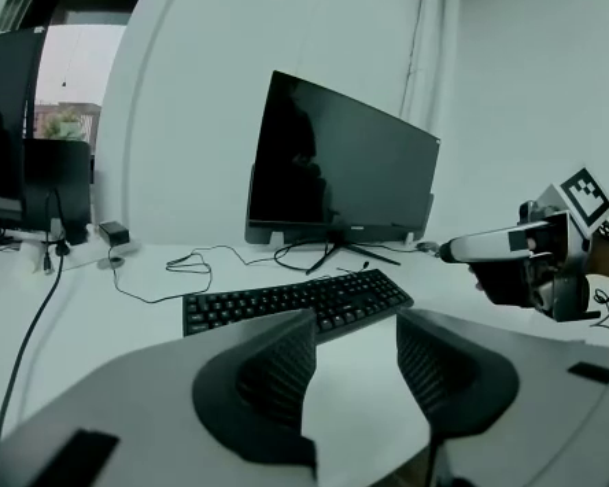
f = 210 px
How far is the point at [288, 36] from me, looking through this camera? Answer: 50 cm
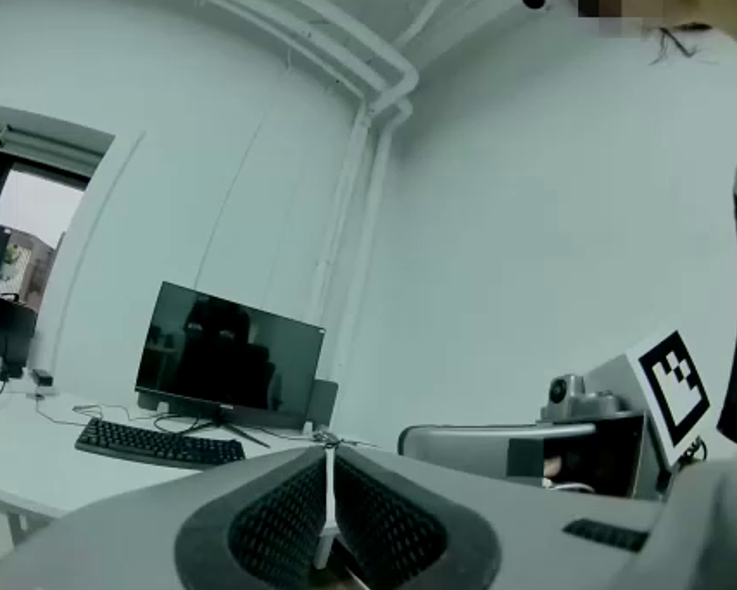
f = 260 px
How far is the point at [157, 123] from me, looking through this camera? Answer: 85 cm
